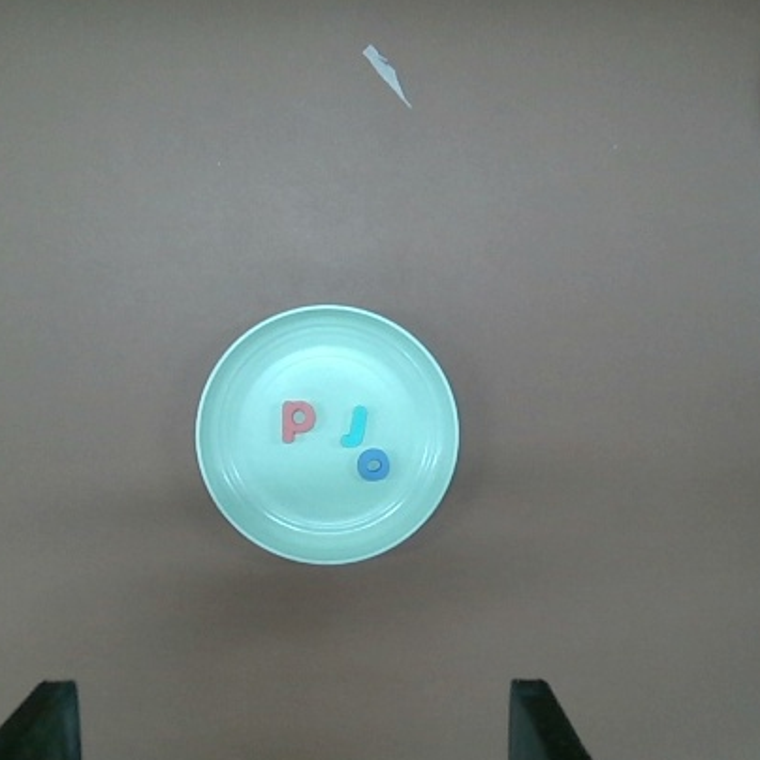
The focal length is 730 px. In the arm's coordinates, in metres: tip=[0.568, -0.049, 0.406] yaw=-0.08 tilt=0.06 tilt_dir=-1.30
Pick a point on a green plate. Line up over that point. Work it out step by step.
Green plate: at (326, 429)
Spot straight below the gripper: (318, 424)
Offset right in the image ~ 0.006 m
Offset up in the image ~ -0.004 m
Image right, in the arm's axes = (cos(yaw), sin(yaw)) = (cos(-0.08), sin(-0.08)) = (0.997, -0.080)
Image up, in the arm's axes = (-sin(yaw), cos(yaw)) = (0.080, 0.997)
Move = offset right * image right + offset up * image up = 0.006 * (0.997, -0.080) + (-0.004) * (0.080, 0.997) = (0.006, -0.004) m
New position = tip + move = (0.568, -0.049) + (0.006, -0.004) = (0.574, -0.053) m
Length of the move = sqrt(0.006**2 + (-0.004)**2) = 0.007 m
Lined up already (within 0.02 m)? 0.007 < 0.02, so yes
